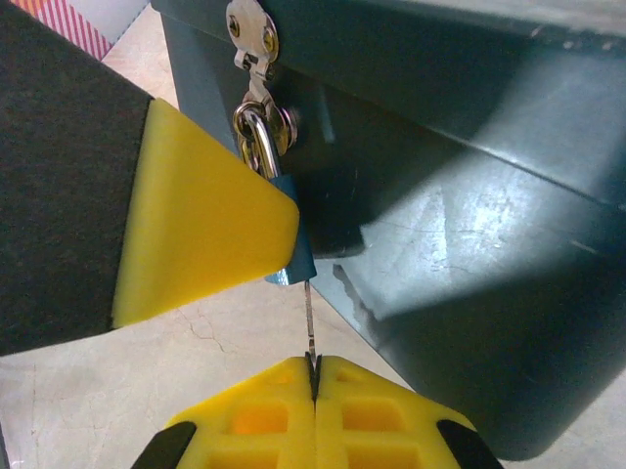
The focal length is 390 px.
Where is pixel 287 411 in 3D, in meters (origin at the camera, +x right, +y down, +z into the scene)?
(-0.004, 0.032, 0.069)

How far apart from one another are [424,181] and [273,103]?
0.047 meters

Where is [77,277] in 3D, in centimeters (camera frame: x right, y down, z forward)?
(-3.4, 0.6, 5.6)

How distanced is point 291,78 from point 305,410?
7.0cm

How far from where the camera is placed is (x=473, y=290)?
0.217 feet

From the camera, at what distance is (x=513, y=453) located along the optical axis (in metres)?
0.075

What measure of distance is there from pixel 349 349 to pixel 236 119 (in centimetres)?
11.9

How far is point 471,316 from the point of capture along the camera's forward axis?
6.9 centimetres

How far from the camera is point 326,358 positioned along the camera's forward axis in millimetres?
88

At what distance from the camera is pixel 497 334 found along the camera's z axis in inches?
2.58

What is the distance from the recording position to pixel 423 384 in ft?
0.292

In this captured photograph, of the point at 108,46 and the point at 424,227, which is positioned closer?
the point at 424,227

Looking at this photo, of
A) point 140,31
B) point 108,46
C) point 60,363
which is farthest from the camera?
point 108,46

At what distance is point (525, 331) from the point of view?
61 mm

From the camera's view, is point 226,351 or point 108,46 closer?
point 226,351

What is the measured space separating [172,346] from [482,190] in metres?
0.216

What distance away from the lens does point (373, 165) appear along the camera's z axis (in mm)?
77
